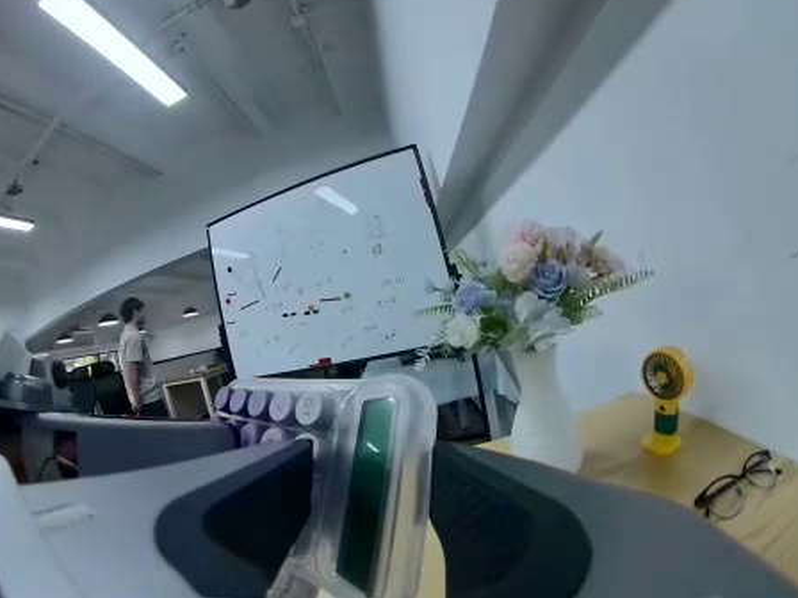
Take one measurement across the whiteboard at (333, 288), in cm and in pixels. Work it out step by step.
Actual span ≈ 84.7 cm
Opposite edges: (306, 181), (351, 359)
Span in pixels = √((351 − 306)² + (359 − 181)²) = 184 px
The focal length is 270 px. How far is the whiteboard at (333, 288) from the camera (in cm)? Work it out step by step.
Depth = focal length × actual span ÷ span in pixels = 270 × 84.7 ÷ 184 = 124.3 cm
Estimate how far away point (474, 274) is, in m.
0.31
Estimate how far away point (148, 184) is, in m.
2.68
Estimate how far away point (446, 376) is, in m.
1.11
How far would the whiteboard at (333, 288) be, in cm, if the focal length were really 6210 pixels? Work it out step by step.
Depth = focal length × actual span ÷ span in pixels = 6210 × 84.7 ÷ 184 = 2858.6 cm
